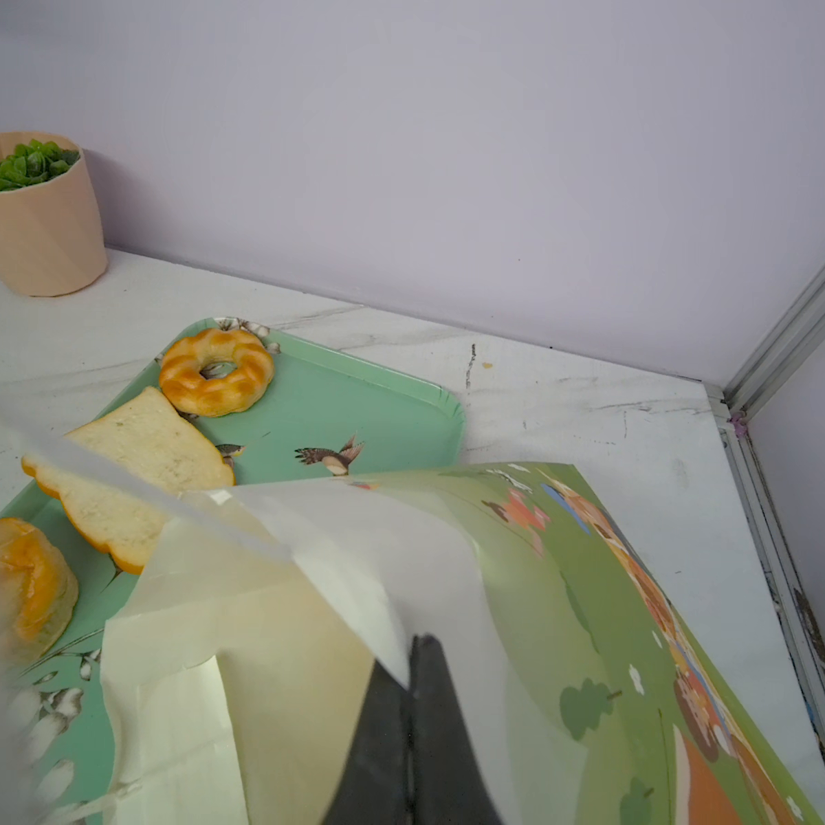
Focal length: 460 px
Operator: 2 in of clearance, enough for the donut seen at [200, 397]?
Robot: No
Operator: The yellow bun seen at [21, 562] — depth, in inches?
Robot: About 11.5 in from the camera.
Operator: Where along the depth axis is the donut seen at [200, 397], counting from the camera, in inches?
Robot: It's 16.4 in away.
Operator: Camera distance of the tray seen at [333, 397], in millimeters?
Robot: I'd estimate 467 mm.
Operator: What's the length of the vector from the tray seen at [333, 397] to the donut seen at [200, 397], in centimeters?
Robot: 12.2 cm or so.
